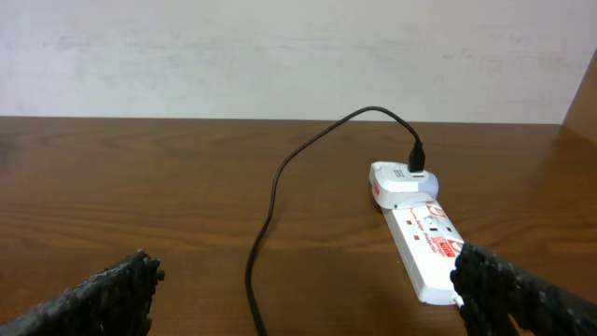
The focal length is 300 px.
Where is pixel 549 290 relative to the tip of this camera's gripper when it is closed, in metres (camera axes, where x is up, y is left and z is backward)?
(0.008, -0.055, 0.030)

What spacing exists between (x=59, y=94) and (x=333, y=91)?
535 mm

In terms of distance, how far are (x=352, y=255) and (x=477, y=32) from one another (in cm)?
47.9

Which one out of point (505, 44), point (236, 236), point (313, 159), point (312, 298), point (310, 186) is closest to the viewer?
point (312, 298)

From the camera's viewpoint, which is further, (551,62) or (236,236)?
(551,62)

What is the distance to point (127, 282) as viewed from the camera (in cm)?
8.0

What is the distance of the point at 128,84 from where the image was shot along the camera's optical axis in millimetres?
576

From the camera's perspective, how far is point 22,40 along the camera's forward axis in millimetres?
535

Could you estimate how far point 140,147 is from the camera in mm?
508

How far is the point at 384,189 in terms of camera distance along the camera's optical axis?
0.33 metres

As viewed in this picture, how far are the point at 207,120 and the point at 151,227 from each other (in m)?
0.31

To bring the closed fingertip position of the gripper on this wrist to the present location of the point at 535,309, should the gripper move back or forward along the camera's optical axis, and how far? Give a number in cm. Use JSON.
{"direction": "back", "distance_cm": 3.3}

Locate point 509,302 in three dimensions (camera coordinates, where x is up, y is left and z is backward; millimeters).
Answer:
(-31, -49, -69)

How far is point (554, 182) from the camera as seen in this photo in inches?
17.05

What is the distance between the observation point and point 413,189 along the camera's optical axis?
327 mm

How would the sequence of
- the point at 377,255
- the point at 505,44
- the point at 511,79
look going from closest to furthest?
the point at 377,255
the point at 505,44
the point at 511,79

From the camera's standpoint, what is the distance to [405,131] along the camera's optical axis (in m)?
0.57

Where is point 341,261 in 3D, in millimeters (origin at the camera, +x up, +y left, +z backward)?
(-96, -46, -305)

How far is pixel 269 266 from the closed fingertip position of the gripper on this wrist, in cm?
21.5

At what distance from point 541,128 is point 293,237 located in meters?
0.58

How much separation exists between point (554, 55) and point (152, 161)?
73.4cm

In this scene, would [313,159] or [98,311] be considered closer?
[98,311]

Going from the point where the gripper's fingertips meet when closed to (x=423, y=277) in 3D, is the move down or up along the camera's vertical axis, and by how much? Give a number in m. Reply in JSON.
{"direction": "down", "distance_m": 0.061}

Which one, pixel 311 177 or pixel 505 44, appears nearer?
pixel 311 177

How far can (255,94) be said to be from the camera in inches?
23.30

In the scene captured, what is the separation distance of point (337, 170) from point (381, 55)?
10.01 inches

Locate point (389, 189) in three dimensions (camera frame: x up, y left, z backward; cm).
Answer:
(-2.5, -10.1, -32.8)
